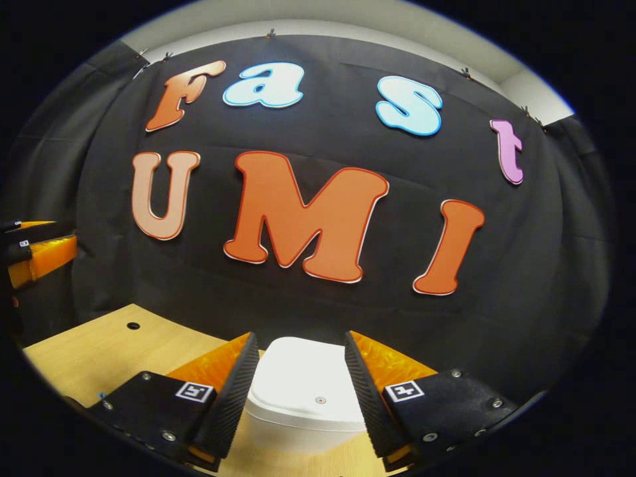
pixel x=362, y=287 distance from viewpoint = 20.4 inches
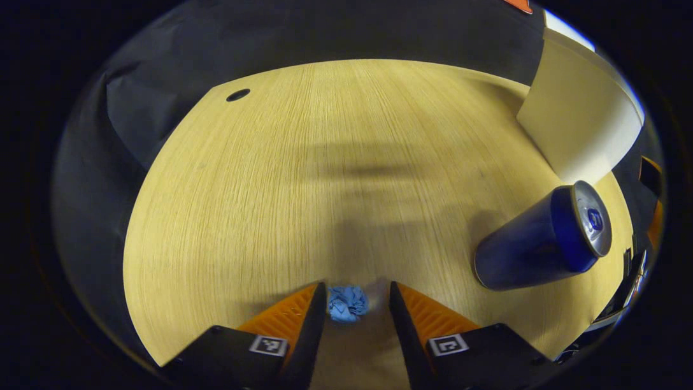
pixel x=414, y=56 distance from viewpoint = 13.0 inches
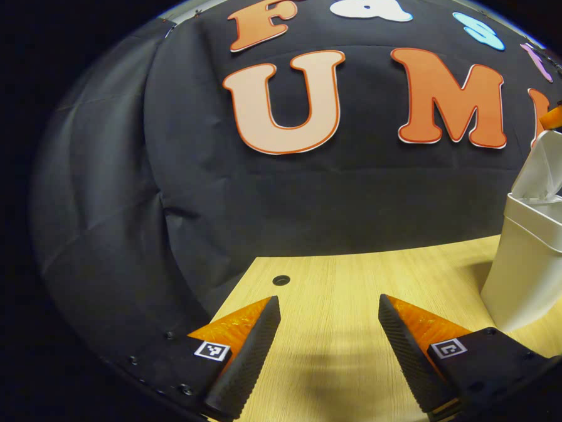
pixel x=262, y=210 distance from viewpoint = 23.7 inches
